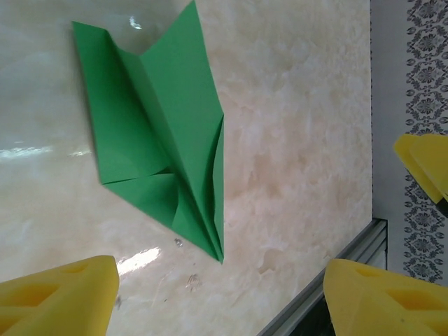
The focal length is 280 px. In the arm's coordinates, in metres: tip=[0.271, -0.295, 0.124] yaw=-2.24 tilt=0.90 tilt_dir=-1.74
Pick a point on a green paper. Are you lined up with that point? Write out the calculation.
Green paper: at (142, 108)
Going straight down, the gripper lands at: (88, 217)
Offset right in the image ~ 0.036 m
Offset up in the image ~ 0.071 m
Image right, in the arm's axes = (cos(yaw), sin(yaw)) = (cos(-2.24), sin(-2.24)) = (-0.620, -0.784)
Image up, in the arm's axes = (-sin(yaw), cos(yaw)) = (0.784, -0.620)
Move = offset right * image right + offset up * image up = 0.036 * (-0.620, -0.784) + 0.071 * (0.784, -0.620) = (0.033, -0.072) m
Target = tip + move = (0.271, -0.295) + (0.033, -0.072) = (0.304, -0.367) m
Distance to move = sqrt(0.033**2 + (-0.072)**2) = 0.079 m
Lined up (within 0.02 m)? 0.079 >= 0.02, so no
